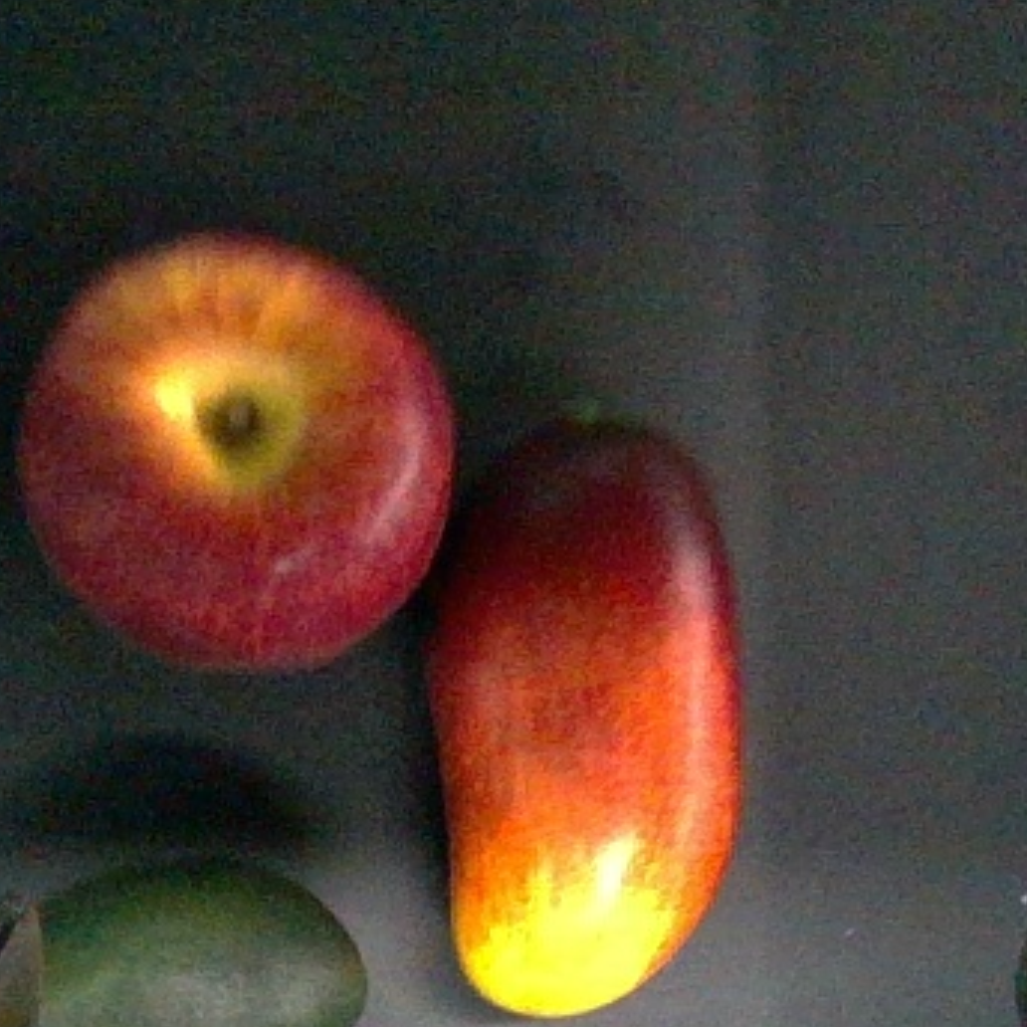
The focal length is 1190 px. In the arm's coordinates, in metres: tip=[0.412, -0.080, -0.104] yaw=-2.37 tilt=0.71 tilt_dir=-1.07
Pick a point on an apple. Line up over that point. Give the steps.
Apple: at (234, 431)
Going straight down, the gripper lands at: (341, 902)
Error right in the picture ≈ -0.023 m
Error up in the picture ≈ 0.065 m
Picture right, in the arm's axes = (cos(yaw), sin(yaw)) = (cos(-2.37), sin(-2.37)) = (-0.717, -0.697)
Picture up, in the arm's axes = (-sin(yaw), cos(yaw)) = (0.697, -0.717)
Move = error right * picture right + error up * picture up = -0.023 * (-0.717, -0.697) + 0.065 * (0.697, -0.717) = (0.062, -0.031) m
Goal = tip + move = (0.412, -0.080) + (0.062, -0.031) = (0.474, -0.111) m
Length of the move = sqrt(0.062^2 + (-0.031)^2) = 0.069 m
Already lined up (within 0.02 m)? 0.069 >= 0.02, so no
